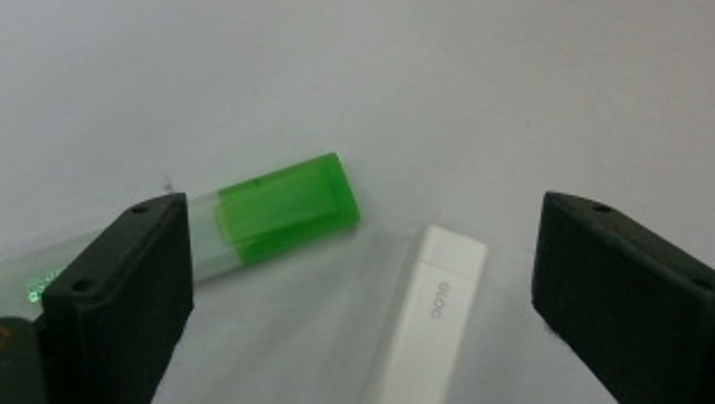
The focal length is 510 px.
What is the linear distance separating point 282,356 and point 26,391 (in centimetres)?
10.6

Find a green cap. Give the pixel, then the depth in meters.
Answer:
(279, 212), 0.151 meters

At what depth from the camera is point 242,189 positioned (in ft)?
0.502

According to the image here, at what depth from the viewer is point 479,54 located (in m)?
0.187

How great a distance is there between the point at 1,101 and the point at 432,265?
15.5 centimetres

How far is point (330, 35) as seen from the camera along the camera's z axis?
18.3cm

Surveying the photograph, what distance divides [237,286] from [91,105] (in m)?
0.081

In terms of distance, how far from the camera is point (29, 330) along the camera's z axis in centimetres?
6.3

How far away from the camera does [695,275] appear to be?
7.1 cm

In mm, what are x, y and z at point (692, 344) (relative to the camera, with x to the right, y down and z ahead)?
(43, 19, 69)

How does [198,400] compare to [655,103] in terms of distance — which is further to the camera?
[655,103]

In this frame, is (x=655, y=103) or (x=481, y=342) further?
(x=655, y=103)

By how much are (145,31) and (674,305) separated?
176mm

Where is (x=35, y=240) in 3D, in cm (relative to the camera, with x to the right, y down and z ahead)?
(-10.3, 1.2, 15.4)

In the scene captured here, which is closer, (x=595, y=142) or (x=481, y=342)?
(x=481, y=342)

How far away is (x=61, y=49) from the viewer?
0.171 metres

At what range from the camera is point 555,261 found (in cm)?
9.5

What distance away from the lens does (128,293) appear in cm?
6.9
